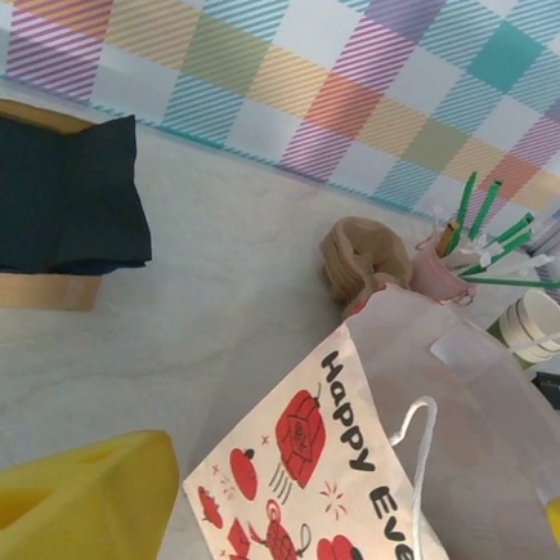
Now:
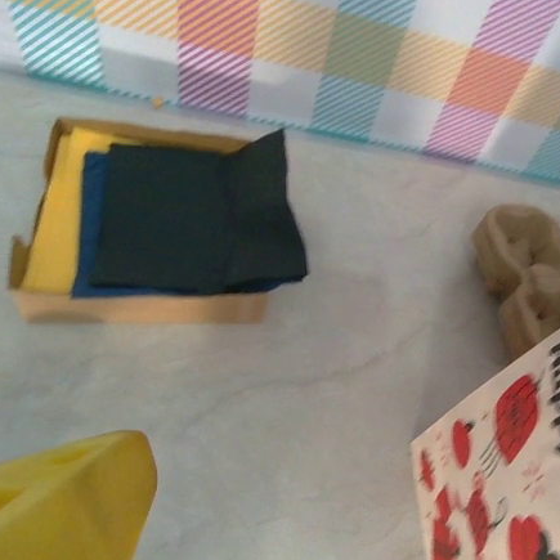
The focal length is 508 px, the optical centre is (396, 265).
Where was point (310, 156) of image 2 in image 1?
[160, 152]
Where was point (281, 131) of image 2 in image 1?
[131, 118]
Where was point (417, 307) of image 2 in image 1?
[263, 307]
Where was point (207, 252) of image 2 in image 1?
[32, 230]
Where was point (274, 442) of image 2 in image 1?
[96, 435]
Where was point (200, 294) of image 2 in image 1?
[19, 271]
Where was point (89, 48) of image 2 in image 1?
out of view
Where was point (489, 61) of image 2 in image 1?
[346, 86]
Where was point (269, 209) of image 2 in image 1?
[111, 192]
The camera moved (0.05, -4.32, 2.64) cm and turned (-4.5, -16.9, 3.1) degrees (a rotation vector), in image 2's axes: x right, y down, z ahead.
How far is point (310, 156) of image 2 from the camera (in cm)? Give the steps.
Match in image 1: (160, 152)
Lens distortion: small
With the camera's turn undone = (160, 152) rotated by (4.5, 16.9, -3.1) degrees = (316, 129)
Parallax in y = 129 - 156 = -27 px
Pixels from centre = 129 - 265 = -136 px
Depth = (focal length · move down - pixels from centre · move ahead) / parallax = (508 · (-4.32) - (-136) · 2.64) / (-27) = (-2194.56 - (-359.04)) / (-27) = -1835.52 / (-27) = 68.0 cm
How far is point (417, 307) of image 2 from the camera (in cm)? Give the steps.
Match in image 1: (263, 307)
Lens distortion: small
With the camera's turn undone = (263, 307) rotated by (4.5, 16.9, -3.1) degrees = (417, 269)
Parallax in y = 269 - 307 = -38 px
Pixels from centre = 269 - 265 = 4 px
Depth = (focal length · move down - pixels from centre · move ahead) / parallax = (508 · (-4.32) - 4 · 2.64) / (-38) = (-2194.56 - 10.56) / (-38) = -2205.12 / (-38) = 58.0 cm
